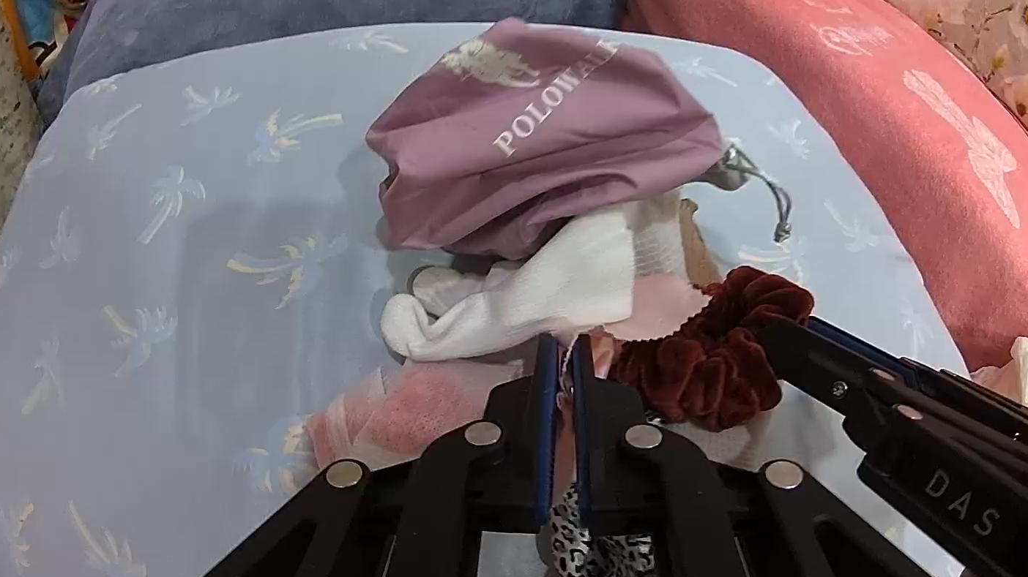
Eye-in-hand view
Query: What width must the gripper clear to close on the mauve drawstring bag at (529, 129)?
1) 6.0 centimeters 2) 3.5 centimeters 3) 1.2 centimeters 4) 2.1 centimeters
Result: 1) 6.0 centimeters
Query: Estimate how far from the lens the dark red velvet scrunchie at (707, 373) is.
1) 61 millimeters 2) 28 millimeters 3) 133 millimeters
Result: 3) 133 millimeters
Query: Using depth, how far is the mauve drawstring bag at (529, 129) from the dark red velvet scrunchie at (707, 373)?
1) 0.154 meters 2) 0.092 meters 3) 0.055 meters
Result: 2) 0.092 meters
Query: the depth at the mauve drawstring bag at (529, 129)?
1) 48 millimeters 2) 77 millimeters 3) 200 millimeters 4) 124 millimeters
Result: 4) 124 millimeters
